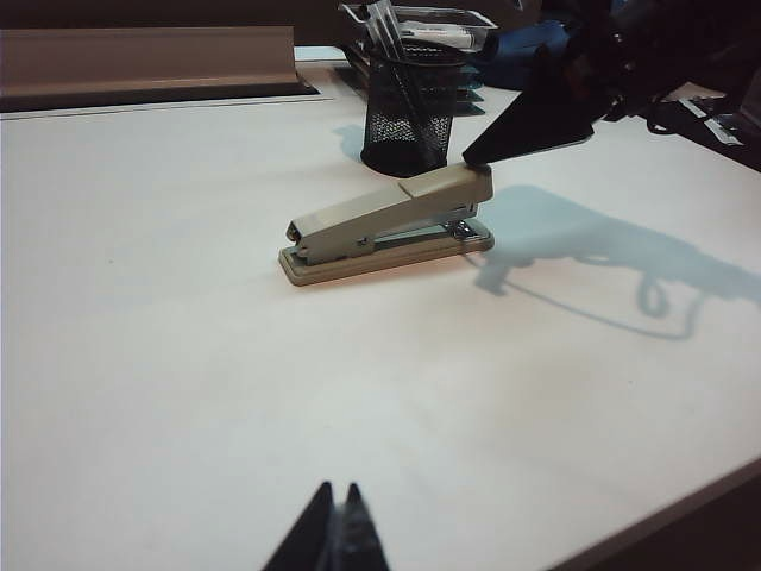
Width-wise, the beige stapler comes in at 5.2 centimeters.
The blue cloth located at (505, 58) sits 72.3 centimeters from the camera.
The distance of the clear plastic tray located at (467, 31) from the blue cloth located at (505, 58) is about 8.7 centimeters.
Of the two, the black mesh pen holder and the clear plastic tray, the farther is the clear plastic tray.
